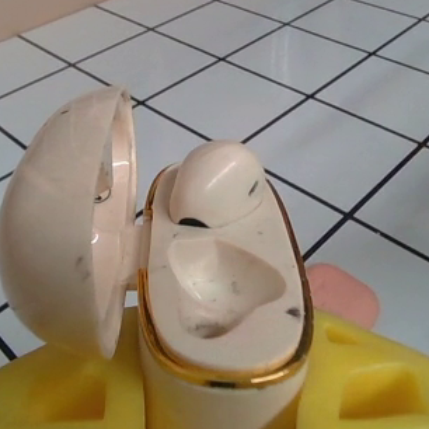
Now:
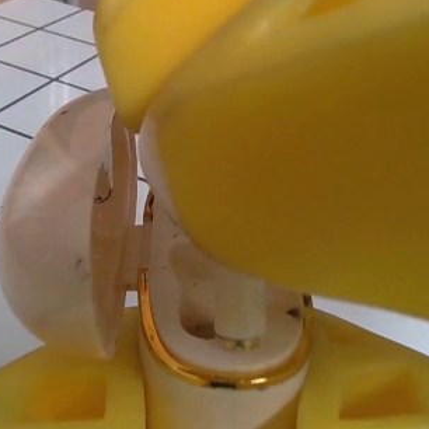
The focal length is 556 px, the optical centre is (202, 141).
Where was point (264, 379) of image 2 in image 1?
moved
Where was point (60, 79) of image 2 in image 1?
[292, 23]
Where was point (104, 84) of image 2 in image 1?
[335, 30]
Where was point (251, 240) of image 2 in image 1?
moved
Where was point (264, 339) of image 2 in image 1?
moved
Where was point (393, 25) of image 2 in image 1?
out of view
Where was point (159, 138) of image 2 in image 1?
moved
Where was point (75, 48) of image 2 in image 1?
out of view
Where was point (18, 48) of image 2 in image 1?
out of view
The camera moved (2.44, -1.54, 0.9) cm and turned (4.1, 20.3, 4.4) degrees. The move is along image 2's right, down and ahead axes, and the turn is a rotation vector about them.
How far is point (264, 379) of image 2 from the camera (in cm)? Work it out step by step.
In image 1: it moved, so can't triangulate
Estimated depth ≈ 6.2 cm
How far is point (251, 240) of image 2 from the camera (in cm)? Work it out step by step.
In image 1: it moved, so can't triangulate
Estimated depth ≈ 4.2 cm
